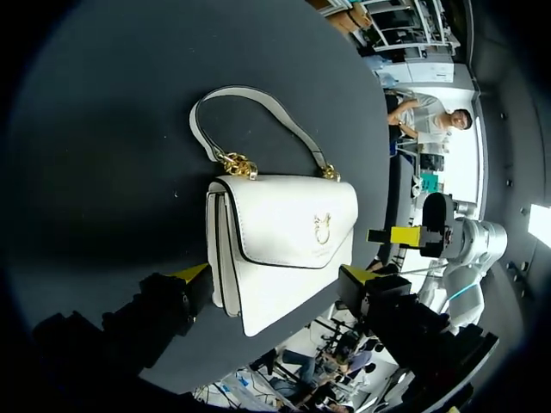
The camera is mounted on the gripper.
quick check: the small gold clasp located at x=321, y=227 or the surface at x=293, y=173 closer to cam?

the small gold clasp located at x=321, y=227

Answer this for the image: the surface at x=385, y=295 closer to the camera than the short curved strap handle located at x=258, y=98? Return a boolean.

true

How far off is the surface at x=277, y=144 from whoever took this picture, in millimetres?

Close to 200 mm.

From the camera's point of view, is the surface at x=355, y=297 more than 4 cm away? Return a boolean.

true

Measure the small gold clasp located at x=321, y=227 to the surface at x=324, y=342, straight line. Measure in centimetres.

I'd say 381.8 cm.

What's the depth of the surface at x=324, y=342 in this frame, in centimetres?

It's roughly 274.6 cm from the lens.

